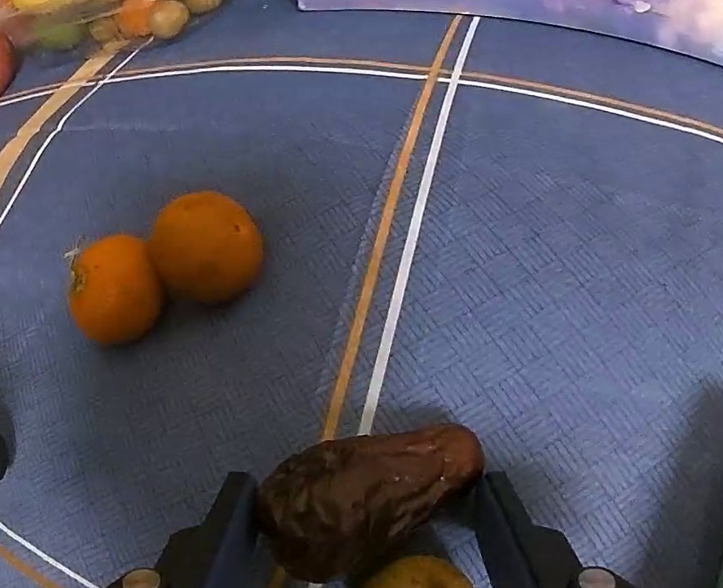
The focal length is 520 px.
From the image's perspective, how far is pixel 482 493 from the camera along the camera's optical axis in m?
0.104

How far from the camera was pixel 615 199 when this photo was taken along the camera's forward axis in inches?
6.29

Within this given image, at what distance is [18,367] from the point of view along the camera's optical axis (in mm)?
161

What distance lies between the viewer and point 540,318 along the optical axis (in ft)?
0.463

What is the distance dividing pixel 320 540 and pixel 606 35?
0.265 m

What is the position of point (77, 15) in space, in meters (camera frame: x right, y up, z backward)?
(-0.185, 0.190, -0.264)

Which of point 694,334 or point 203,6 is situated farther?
point 203,6

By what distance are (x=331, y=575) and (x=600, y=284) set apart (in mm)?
112

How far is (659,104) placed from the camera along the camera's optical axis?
0.611 ft

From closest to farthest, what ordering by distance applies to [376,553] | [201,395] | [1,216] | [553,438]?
[376,553]
[553,438]
[201,395]
[1,216]

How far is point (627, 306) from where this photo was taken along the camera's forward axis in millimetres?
138

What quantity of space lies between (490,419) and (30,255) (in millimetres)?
194

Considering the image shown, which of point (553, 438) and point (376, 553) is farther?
point (553, 438)

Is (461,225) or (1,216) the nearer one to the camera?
(461,225)

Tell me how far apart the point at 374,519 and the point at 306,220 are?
0.104m

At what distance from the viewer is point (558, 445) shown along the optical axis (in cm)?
12.3

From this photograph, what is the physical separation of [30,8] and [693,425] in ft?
1.330

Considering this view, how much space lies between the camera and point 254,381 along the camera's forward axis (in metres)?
0.145

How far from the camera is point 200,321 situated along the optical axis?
15.9cm

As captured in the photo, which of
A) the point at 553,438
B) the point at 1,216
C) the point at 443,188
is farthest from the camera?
the point at 1,216

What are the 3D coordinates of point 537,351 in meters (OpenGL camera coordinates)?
(0.049, -0.015, -0.137)

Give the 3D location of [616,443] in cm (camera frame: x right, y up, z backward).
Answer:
(6.8, -3.8, -12.0)

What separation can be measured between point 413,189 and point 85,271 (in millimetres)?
110
